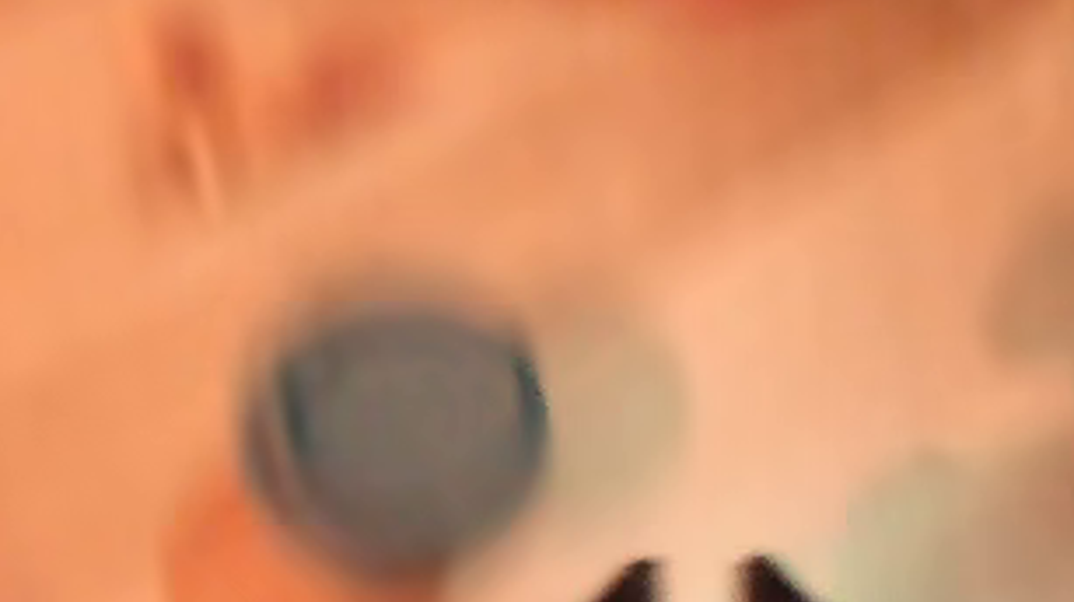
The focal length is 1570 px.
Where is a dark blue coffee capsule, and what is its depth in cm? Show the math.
Pixel: (393, 435)
Opposite edges: (245, 428), (544, 456)
Apparent size = √((544 - 245)² + (456 - 428)²) = 300 px
Real size ≈ 4.2 cm
Distance from the camera = focal length · real size / apparent size = 1570 · 4.2 / 300 = 22.0 cm
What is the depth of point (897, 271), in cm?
24.9
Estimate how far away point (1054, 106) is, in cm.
26.8
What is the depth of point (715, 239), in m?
0.25
